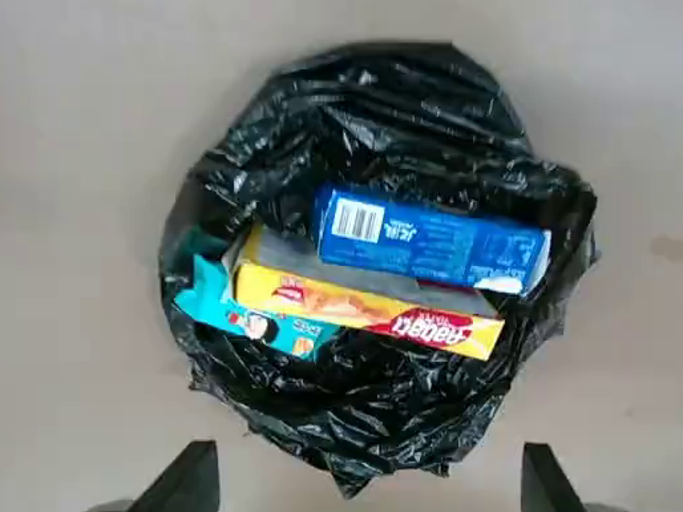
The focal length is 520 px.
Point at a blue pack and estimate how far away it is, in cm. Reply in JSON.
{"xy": [364, 230], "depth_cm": 37.8}
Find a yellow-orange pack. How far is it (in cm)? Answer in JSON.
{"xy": [282, 277], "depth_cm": 35.2}
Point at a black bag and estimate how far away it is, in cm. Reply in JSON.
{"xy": [412, 123], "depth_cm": 38.2}
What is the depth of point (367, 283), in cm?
38.2
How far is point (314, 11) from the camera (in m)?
0.37
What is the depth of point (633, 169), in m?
0.47
